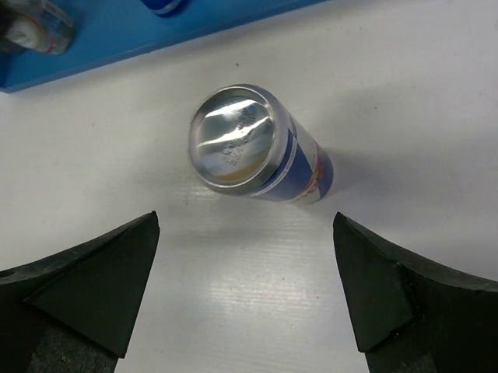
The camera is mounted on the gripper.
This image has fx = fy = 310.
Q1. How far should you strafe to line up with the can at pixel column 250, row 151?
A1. 0.1 in to the right, more or less.

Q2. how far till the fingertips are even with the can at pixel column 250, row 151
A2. The can at pixel column 250, row 151 is 0.6 in ahead.

